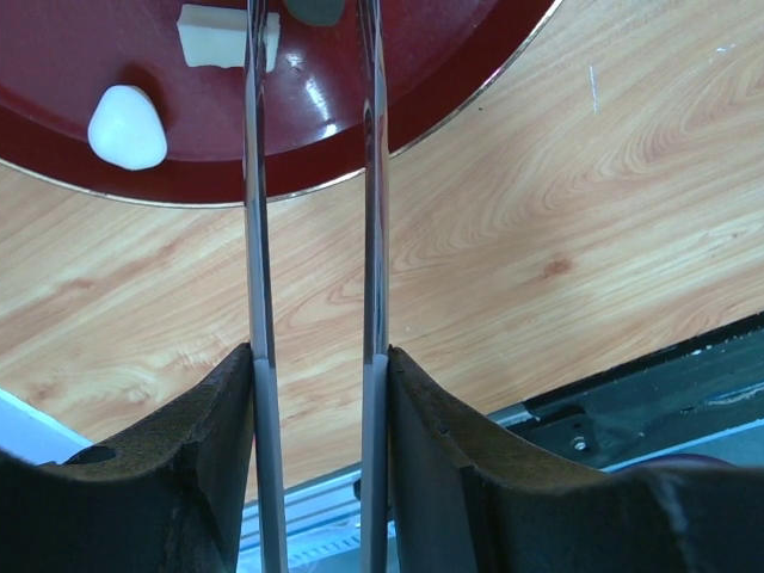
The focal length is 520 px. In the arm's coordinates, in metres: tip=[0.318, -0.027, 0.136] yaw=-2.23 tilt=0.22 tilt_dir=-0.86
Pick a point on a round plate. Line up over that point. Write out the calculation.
Round plate: pixel (1, 66)
Going straight down, the gripper lands at: (312, 192)
Error right in the picture: about -0.126 m
Error up in the picture: about 0.047 m
Picture right, in the arm's axes = (cos(yaw), sin(yaw)) = (cos(-2.23), sin(-2.23)) = (-0.612, -0.790)
Picture up, in the arm's axes = (-sin(yaw), cos(yaw)) = (0.790, -0.612)
Move = error right * picture right + error up * picture up = -0.126 * (-0.612, -0.790) + 0.047 * (0.790, -0.612) = (0.114, 0.071) m
New position = tip + move = (0.318, -0.027) + (0.114, 0.071) = (0.432, 0.044) m
Length of the move = sqrt(0.114^2 + 0.071^2) = 0.134 m
Lined up to begin with (within 0.02 m)? 0.134 >= 0.02, so no
